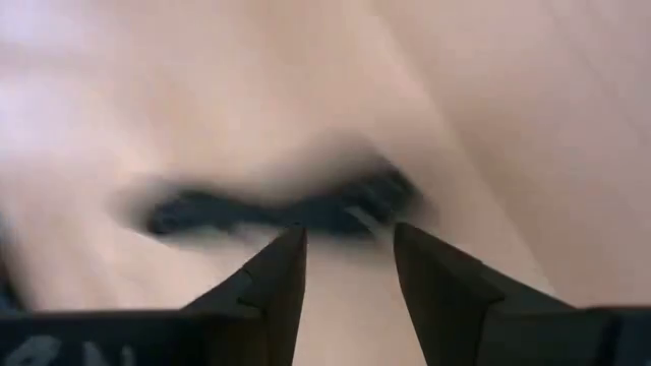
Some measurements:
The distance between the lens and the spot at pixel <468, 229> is 5 in.
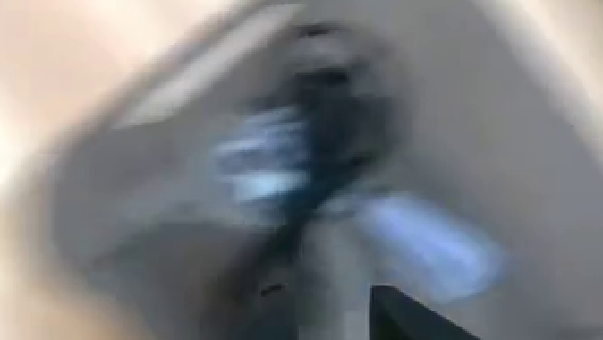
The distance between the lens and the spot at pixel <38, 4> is 9 in.
